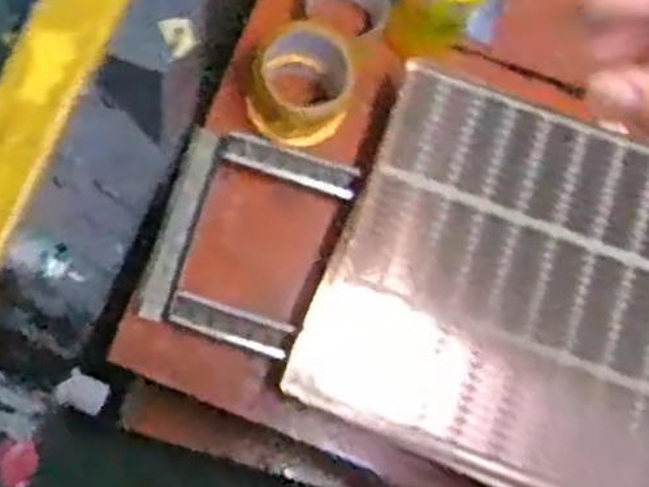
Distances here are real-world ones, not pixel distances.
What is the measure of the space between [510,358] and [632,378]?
11.5 centimetres

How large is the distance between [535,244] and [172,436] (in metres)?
0.467

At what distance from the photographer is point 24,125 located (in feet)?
1.639

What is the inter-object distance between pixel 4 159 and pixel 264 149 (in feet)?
1.554

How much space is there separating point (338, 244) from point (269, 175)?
108 millimetres

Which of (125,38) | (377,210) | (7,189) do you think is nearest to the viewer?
(7,189)

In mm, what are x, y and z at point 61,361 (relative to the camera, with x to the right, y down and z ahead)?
(-215, 97, 780)

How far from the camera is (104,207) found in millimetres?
784

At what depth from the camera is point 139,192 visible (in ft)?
2.720

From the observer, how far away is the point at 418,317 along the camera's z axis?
35.91 inches

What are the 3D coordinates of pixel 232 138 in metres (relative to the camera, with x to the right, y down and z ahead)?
(-0.091, -0.103, 0.950)

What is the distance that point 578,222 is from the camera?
948 mm

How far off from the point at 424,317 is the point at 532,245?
0.418 ft

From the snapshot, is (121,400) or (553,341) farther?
(121,400)

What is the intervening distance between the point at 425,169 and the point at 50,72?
0.501 meters

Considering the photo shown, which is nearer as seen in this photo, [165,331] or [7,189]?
[7,189]

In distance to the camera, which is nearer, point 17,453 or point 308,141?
point 17,453

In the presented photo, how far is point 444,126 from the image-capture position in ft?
3.096

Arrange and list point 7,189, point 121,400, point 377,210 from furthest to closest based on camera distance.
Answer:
point 121,400 > point 377,210 > point 7,189

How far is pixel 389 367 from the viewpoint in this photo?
2.996ft

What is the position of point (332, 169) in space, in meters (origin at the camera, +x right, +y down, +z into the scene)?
(0.006, -0.072, 0.966)

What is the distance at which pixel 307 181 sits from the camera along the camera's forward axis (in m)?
0.965

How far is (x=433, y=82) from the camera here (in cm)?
93.9
